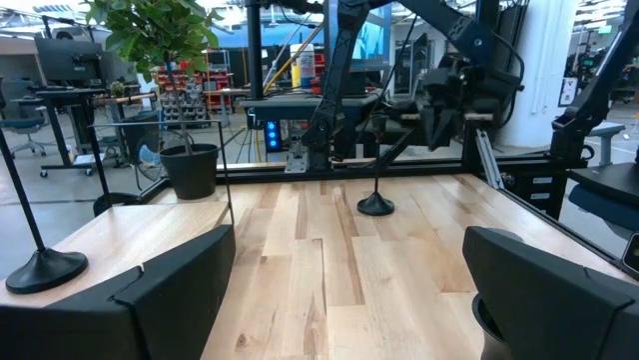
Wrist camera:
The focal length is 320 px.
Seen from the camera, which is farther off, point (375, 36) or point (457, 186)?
point (375, 36)

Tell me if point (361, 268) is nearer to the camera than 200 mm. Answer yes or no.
No

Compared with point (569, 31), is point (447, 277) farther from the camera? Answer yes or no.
No

